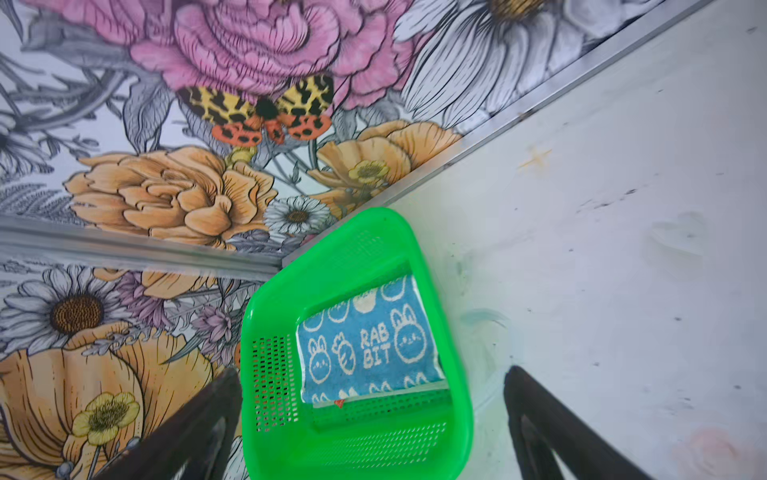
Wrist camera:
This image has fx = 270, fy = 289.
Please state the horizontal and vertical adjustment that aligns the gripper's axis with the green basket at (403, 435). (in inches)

right by 1.5, down by 10.3

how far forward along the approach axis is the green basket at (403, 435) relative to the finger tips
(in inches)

4.9

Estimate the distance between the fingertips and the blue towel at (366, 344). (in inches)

12.6

